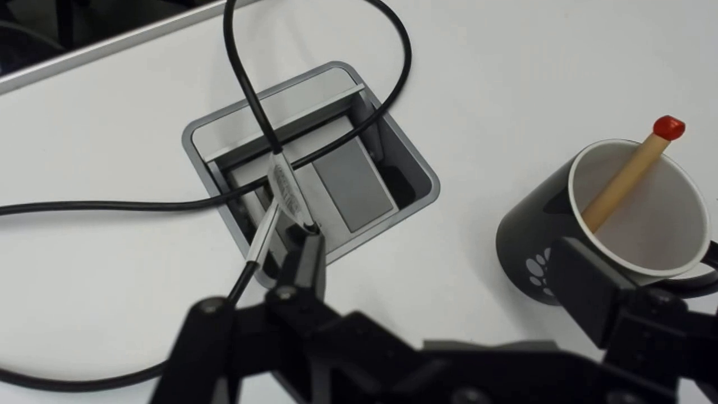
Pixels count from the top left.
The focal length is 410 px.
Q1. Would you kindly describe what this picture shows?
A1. A black robotic gripper is over a white desk with cables running around a grey-framed recess and a dark mug holding a red-tipped stick.

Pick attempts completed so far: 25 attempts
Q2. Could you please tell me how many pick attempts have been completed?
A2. So far, 25 pick attempts have been completed.

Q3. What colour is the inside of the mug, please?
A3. White

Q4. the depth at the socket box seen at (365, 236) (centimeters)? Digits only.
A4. 31.9

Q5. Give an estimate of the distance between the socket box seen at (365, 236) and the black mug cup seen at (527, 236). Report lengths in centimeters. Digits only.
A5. 11.6

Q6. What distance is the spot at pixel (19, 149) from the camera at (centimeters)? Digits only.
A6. 32.3

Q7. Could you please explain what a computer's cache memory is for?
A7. Cache memory keeps frequently used data close to the processor so it can be reached more quickly.

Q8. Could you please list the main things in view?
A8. Mug, red-tipped stick, black cables, desk recess, gripper

